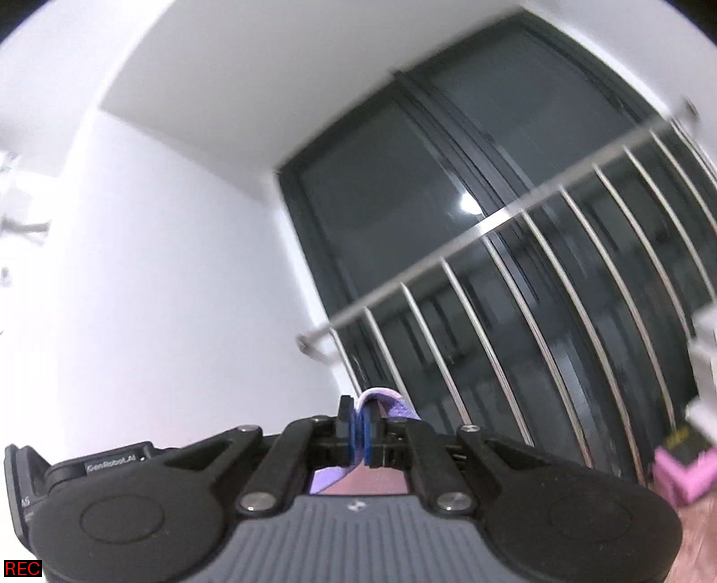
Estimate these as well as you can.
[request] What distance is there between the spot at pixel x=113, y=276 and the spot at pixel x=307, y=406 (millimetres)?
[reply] 654 millimetres.
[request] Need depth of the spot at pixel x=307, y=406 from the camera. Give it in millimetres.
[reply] 968 millimetres.
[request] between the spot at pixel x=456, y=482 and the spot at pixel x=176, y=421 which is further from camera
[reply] The spot at pixel x=176, y=421.
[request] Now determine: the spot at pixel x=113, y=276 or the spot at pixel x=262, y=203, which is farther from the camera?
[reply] The spot at pixel x=262, y=203.
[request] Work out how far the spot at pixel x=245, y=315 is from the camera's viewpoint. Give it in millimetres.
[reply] 949 millimetres.
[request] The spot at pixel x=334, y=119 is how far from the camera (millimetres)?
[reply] 1252 millimetres.
